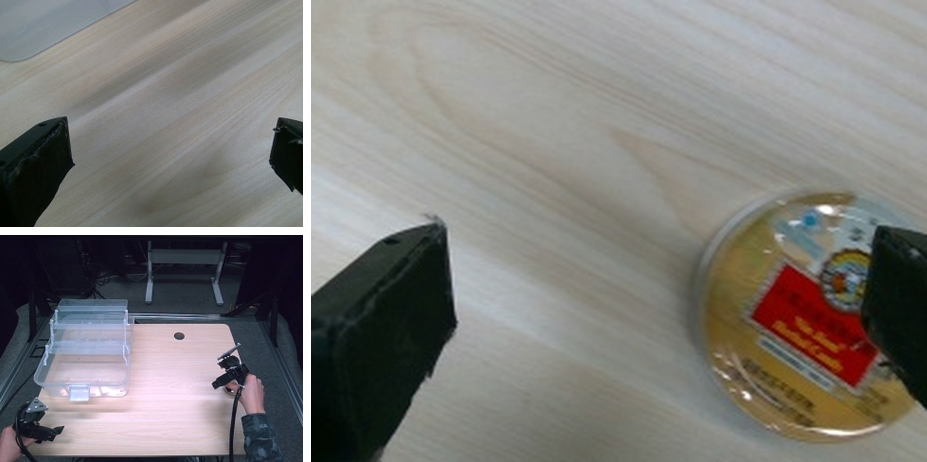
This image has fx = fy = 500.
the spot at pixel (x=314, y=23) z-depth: 0.149 m
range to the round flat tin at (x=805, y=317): 0.136 m
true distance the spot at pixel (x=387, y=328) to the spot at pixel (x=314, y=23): 0.126 m
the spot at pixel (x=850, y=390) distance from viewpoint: 0.137 m
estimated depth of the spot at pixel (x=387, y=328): 0.071 m
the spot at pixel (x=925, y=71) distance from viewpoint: 0.158 m
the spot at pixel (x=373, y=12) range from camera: 0.150 m
